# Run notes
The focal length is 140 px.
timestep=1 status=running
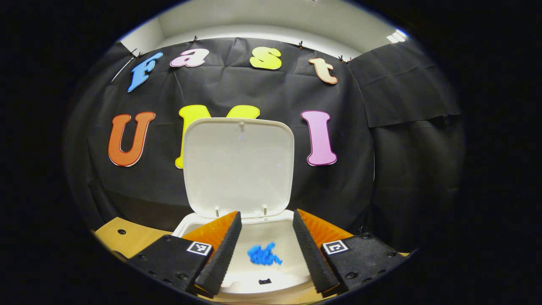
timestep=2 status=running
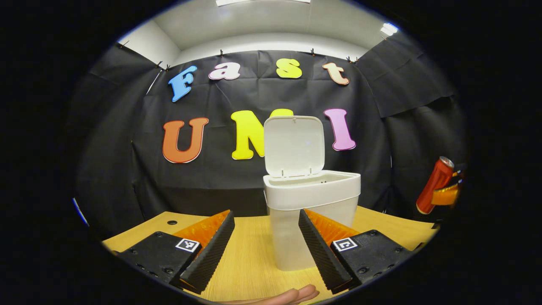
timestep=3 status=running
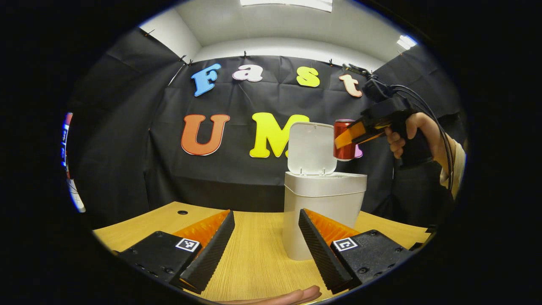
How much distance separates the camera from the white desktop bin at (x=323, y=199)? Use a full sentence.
Seen from the camera, the white desktop bin at (x=323, y=199) lies at a depth of 224 mm.
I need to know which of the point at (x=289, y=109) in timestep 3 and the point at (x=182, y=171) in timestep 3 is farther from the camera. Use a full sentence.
When the point at (x=289, y=109) in timestep 3 and the point at (x=182, y=171) in timestep 3 are compared by camera distance, the farther is the point at (x=289, y=109) in timestep 3.
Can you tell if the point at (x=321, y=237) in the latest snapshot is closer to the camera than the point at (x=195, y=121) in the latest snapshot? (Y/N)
Y.
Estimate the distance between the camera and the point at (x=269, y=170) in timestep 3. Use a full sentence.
The image puts the point at (x=269, y=170) in timestep 3 at a depth of 651 mm.
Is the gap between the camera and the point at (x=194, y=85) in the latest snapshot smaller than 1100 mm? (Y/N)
Y.
